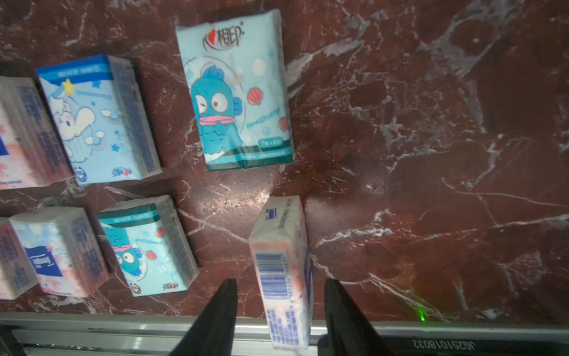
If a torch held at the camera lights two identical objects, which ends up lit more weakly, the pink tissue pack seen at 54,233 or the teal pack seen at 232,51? The pink tissue pack.
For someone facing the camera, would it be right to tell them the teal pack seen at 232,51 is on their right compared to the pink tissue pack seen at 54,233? No.
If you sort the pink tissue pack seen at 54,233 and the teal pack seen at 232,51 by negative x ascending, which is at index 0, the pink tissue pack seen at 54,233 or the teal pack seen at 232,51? The teal pack.
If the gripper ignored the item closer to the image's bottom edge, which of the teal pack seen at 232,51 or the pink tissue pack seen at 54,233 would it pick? The teal pack.
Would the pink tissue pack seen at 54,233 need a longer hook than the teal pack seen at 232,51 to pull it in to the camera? Yes.
